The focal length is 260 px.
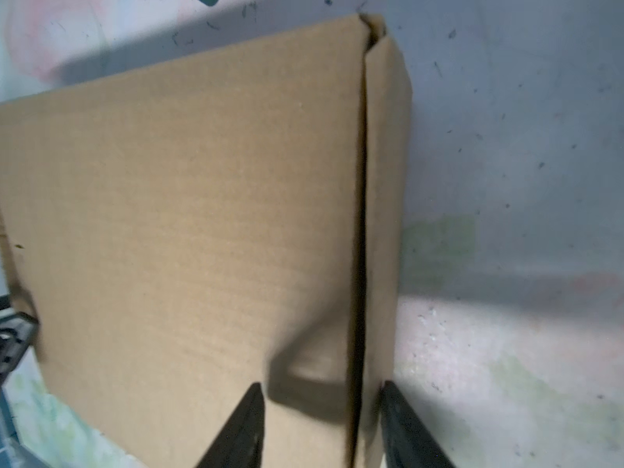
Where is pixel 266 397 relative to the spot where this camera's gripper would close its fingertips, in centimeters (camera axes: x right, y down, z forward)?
(-1.8, 0.3, 0.5)

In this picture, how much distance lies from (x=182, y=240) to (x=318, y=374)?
0.231ft

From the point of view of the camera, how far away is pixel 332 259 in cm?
7.6

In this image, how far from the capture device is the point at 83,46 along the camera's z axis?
0.210 metres

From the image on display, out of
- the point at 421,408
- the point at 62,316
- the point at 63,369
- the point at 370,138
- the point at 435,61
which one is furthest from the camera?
the point at 63,369

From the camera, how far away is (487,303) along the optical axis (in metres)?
0.110

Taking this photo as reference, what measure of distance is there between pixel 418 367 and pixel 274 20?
6.96 inches

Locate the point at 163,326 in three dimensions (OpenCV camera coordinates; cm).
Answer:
(-6.9, 4.0, 12.3)

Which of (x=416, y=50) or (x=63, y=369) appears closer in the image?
(x=416, y=50)

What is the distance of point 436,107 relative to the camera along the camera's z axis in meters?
0.109

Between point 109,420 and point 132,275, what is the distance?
0.396 ft

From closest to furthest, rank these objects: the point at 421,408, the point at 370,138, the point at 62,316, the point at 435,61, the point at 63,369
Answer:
1. the point at 370,138
2. the point at 435,61
3. the point at 421,408
4. the point at 62,316
5. the point at 63,369

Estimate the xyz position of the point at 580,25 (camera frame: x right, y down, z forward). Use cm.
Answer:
(8.8, -6.4, 8.7)

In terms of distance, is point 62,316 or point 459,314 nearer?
point 459,314

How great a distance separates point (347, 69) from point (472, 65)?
66 millimetres

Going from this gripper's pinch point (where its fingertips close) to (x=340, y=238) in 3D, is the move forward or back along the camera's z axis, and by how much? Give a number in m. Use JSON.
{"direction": "back", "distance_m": 0.018}

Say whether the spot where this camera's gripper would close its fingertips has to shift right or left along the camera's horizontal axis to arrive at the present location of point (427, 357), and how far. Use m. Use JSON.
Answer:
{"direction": "right", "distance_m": 0.055}

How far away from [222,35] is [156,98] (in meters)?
0.074

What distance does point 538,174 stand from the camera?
0.317 feet

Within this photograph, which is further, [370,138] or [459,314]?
[459,314]

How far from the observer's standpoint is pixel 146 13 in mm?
175

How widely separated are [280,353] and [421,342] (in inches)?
2.90

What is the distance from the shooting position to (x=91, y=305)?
157 millimetres

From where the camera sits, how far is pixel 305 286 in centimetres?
8.2

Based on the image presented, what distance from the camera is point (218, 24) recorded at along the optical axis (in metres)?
0.151

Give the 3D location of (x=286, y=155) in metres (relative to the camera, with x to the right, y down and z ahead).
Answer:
(-0.007, -0.021, 0.079)

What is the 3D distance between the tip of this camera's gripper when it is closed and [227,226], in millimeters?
64
